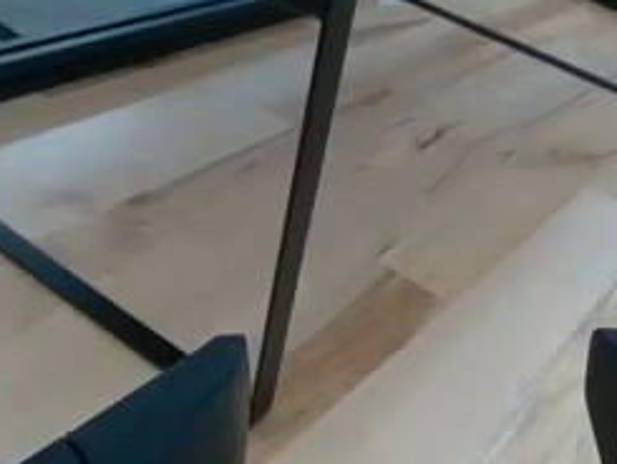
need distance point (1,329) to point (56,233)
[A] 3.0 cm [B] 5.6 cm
B
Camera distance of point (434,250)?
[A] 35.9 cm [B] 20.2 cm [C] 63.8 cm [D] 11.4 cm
A
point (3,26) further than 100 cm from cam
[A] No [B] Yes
B
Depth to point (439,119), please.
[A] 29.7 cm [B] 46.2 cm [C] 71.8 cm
B
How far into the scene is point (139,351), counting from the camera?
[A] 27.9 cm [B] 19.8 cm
A
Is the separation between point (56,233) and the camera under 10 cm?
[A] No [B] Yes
A
